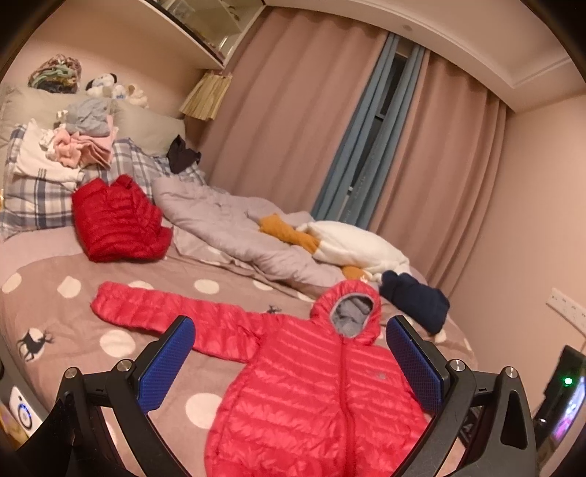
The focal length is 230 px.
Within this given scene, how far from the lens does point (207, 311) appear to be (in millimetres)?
429

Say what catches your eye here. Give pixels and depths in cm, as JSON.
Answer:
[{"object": "red hooded puffer jacket", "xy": [311, 389], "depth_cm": 33.0}, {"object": "folded darker red jacket", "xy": [117, 220], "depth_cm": 47.4}, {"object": "grey quilt", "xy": [234, 224], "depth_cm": 93.9}]

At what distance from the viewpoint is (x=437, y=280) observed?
55.47 inches

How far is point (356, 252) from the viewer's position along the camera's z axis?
0.865 meters

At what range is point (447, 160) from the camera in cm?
119.8

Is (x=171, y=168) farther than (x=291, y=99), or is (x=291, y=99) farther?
(x=291, y=99)

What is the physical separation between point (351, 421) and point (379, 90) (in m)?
1.711

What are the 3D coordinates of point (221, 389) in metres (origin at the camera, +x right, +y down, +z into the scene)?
(-0.111, 0.215, 0.299)

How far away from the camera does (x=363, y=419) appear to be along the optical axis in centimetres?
27.0

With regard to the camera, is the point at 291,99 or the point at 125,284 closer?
the point at 125,284

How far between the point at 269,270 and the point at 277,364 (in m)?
0.387

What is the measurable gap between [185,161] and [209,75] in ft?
2.517

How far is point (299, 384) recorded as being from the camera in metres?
0.333

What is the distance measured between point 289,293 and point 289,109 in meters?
1.287

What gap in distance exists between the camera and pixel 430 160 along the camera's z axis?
122.4cm

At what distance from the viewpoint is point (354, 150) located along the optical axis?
1.313 m

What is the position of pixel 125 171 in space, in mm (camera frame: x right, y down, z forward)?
(-652, -316, 665)

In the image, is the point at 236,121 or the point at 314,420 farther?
the point at 236,121
